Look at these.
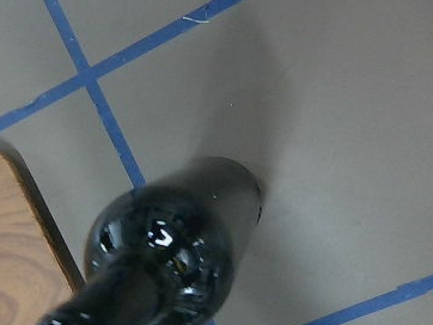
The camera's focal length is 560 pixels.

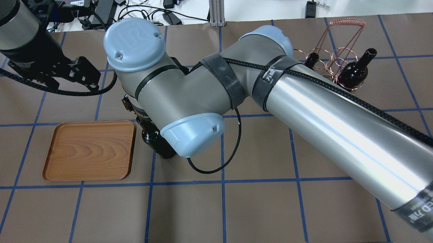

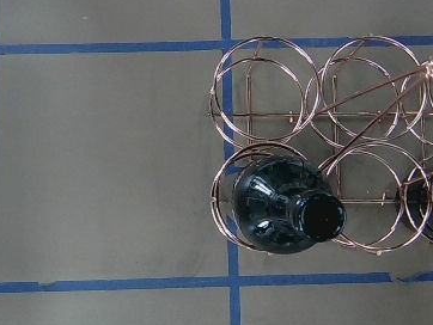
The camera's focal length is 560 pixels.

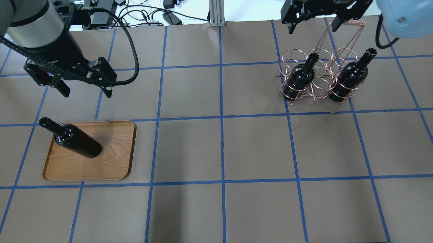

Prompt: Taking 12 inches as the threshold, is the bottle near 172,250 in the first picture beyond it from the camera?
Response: no

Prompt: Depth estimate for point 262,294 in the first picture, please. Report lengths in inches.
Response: approx. 16.5 inches

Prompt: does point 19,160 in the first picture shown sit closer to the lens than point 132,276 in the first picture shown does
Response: no

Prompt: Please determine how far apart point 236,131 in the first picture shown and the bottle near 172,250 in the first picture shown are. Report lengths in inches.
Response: approx. 7.2 inches

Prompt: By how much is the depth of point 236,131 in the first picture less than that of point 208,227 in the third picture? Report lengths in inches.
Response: 5.8 inches

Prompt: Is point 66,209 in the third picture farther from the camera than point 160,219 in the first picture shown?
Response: yes

